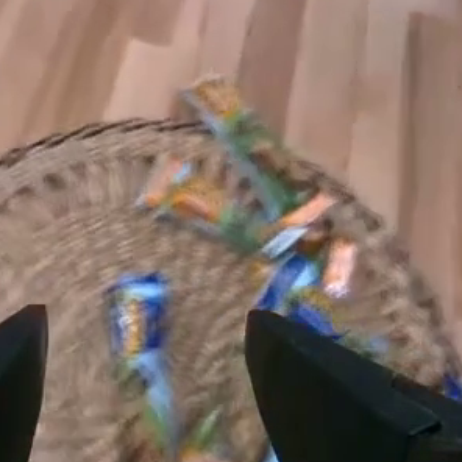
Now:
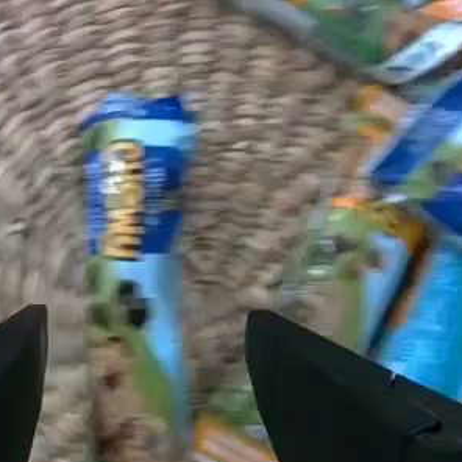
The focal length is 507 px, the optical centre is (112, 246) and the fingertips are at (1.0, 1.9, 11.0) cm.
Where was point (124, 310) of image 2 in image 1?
[137, 382]
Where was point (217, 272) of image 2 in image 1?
[186, 367]
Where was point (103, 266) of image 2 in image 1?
[123, 364]
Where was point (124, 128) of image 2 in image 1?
[131, 289]
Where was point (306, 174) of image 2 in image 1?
[231, 309]
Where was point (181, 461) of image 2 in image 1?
out of view
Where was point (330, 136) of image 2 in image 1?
[240, 288]
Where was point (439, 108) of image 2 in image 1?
[285, 271]
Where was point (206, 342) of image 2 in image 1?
[184, 406]
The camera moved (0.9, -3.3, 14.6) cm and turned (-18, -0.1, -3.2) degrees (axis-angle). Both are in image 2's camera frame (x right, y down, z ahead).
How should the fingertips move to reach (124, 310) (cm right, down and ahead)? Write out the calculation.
Same point in image 1: (137, 382)
Lens distortion: small
With the camera's turn undone = (137, 382) rotated by (18, 0.1, 3.2) degrees = (134, 221)
Disparity in y = 221 - 310 = -89 px
Pixels from centre = 221 - 246 = -25 px
Depth = (focal length × move down - pixels from centre × move ahead) / disparity = (507 × (-3.3) - (-25) × 14.6) / (-89) = (-1673.1 - (-365)) / (-89) = -1308.1 / (-89) = 14.7 cm
Right of the camera = (x - centre x) × depth / focal length = (124 - 112) × 14.7 / 507 = 0.3 cm
Down from the camera = (y - centre y) × depth / focal length = (310 - 246) × 14.7 / 507 = 1.9 cm
Offset = (right, down, depth) - fingertips = (0.3, 1.9, 14.7) - (1.0, 1.9, 11.0) = (-0.7, 0.0, 3.7) cm
Between the fingers? no
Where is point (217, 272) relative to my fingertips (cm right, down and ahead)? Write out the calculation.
Same point in image 1: (186, 367)
Lens distortion: small
With the camera's turn undone = (186, 367) rotated by (18, 0.1, 3.2) degrees = (183, 209)
Disparity in y = 209 - 272 = -63 px
Pixels from centre = 209 - 246 = -37 px
Depth = (focal length × move down - pixels from centre × move ahead) / disparity = (507 × (-3.3) - (-37) × 14.6) / (-63) = (-1673.1 - (-540.2)) / (-63) = -1132.9 / (-63) = 18.0 cm
Right of the camera = (x - centre x) × depth / focal length = (217 - 112) × 18.0 / 507 = 3.7 cm
Down from the camera = (y - centre y) × depth / focal length = (272 - 246) × 18.0 / 507 = 0.9 cm
Offset = (right, down, depth) - fingertips = (3.7, 0.9, 18.0) - (1.0, 1.9, 11.0) = (2.7, -1.0, 7.0) cm
Between the fingers? no
